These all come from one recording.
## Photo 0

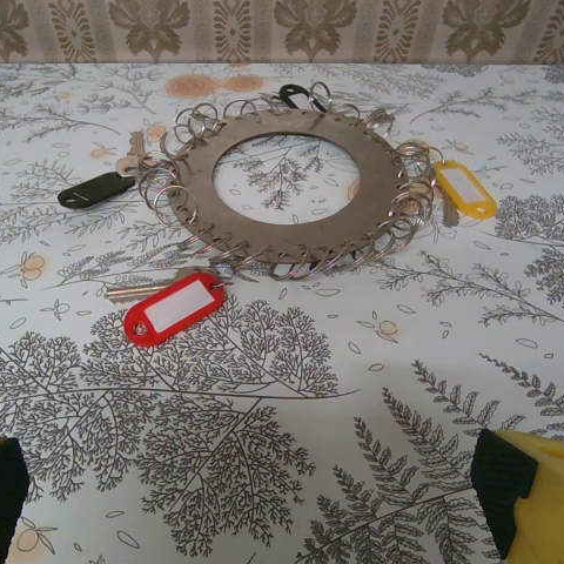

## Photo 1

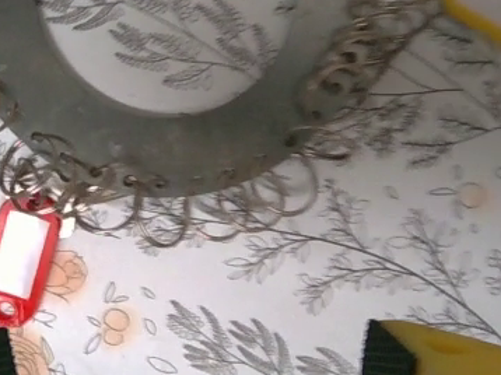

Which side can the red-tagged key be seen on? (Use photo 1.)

left

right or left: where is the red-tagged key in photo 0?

left

